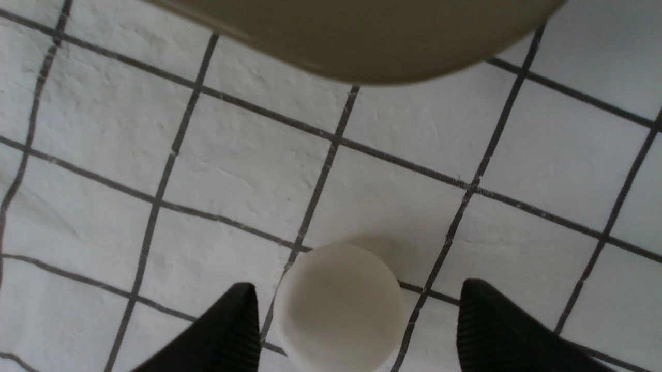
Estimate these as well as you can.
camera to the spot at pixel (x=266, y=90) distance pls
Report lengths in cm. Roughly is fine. ~15 cm
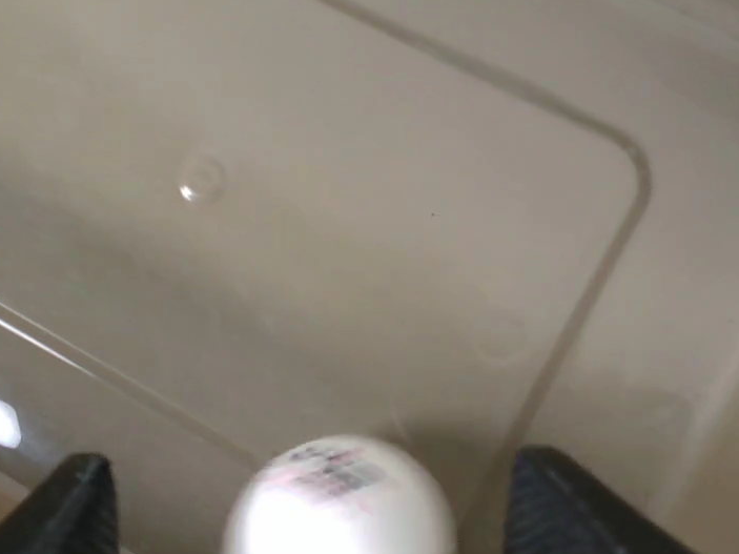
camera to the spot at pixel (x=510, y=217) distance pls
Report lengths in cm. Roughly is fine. ~21 cm
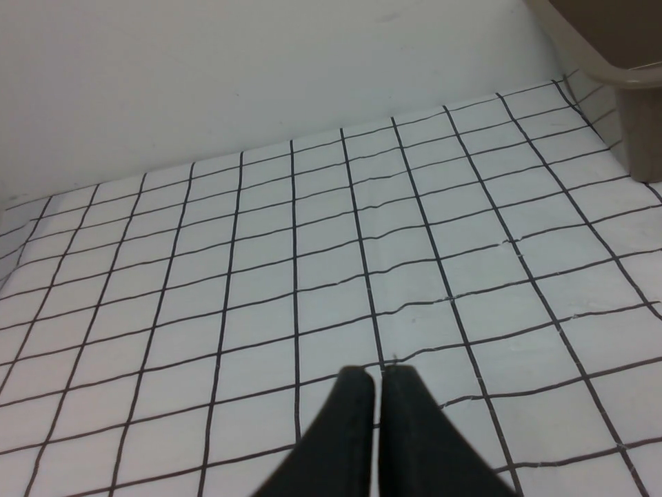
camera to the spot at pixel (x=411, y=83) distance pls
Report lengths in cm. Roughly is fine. ~57 cm
